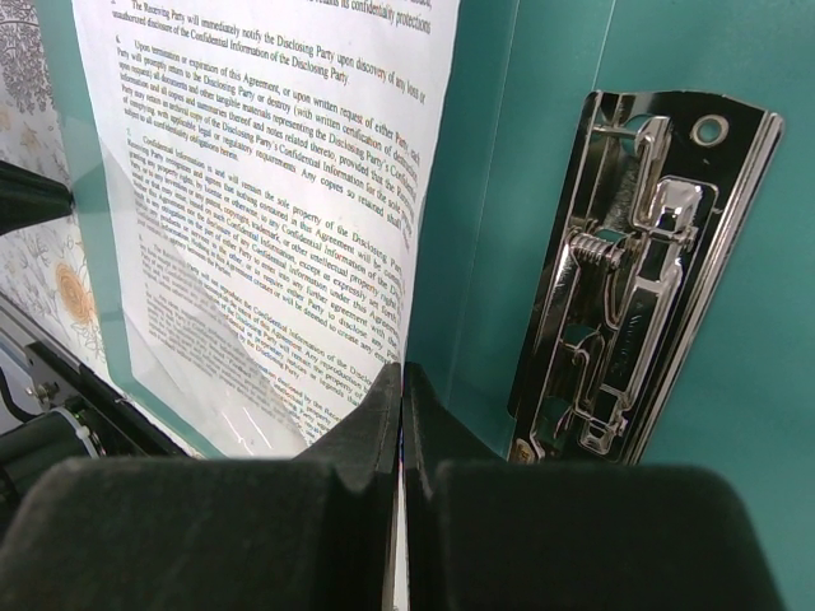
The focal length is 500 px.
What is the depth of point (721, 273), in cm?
10.0
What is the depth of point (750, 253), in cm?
9.7
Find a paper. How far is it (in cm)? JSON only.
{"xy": [268, 127], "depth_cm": 15.8}
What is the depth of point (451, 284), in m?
0.140
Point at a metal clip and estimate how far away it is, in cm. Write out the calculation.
Location: (666, 168)
Opposite edges: (546, 258), (707, 303)
Size in pixels = sqrt((707 - 546)**2 + (303 - 258)**2) = 167 px
Real size ~ 3.5 cm
Distance = focal length * real size / size in pixels = 500 * 3.5 / 167 = 10.5 cm
